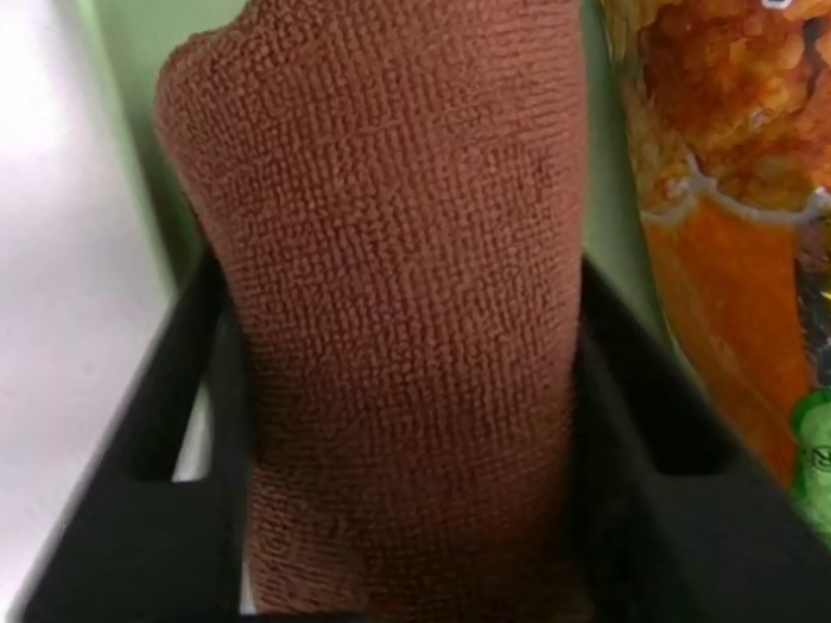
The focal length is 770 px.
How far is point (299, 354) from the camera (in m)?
0.104
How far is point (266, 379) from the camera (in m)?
0.109
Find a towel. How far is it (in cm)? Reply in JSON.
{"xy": [373, 112], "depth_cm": 9.3}
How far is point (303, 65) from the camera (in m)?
0.093
